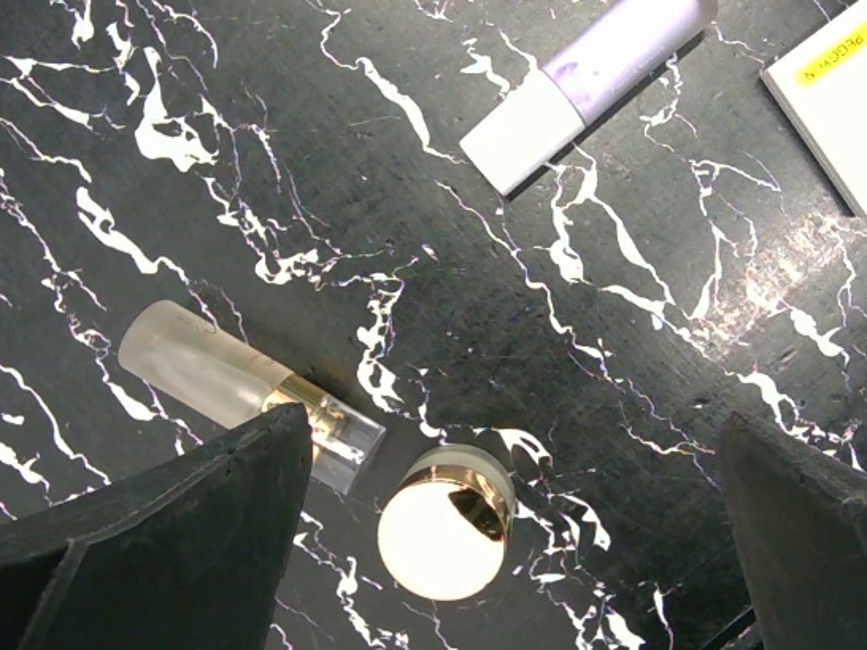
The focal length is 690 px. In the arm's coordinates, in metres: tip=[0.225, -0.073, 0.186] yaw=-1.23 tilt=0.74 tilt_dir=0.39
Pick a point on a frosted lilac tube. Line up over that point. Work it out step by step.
Frosted lilac tube: at (662, 11)
Going straight down, the gripper lands at: (534, 323)
Error right in the image ≈ 0.051 m
Error up in the image ≈ 0.128 m
Image right, in the arm's axes = (cos(yaw), sin(yaw)) = (cos(-1.23), sin(-1.23)) = (0.334, -0.942)
Image up, in the arm's axes = (-sin(yaw), cos(yaw)) = (0.942, 0.334)
Move = error right · image right + error up · image up = 0.051 · (0.334, -0.942) + 0.128 · (0.942, 0.334) = (0.138, -0.005) m
Goal = tip + move = (0.225, -0.073) + (0.138, -0.005) = (0.363, -0.078) m
Distance to move = √(0.138² + (-0.005)²) = 0.138 m
Lined up before moving (within 0.02 m)? 0.138 ≥ 0.02, so no
